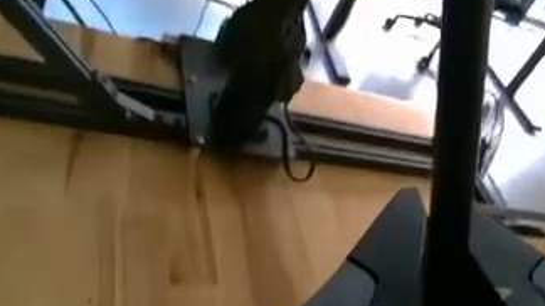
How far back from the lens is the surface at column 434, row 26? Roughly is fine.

347 centimetres

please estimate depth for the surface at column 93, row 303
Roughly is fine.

47 centimetres

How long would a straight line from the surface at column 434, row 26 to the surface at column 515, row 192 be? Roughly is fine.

146 centimetres

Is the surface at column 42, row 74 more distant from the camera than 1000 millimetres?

no

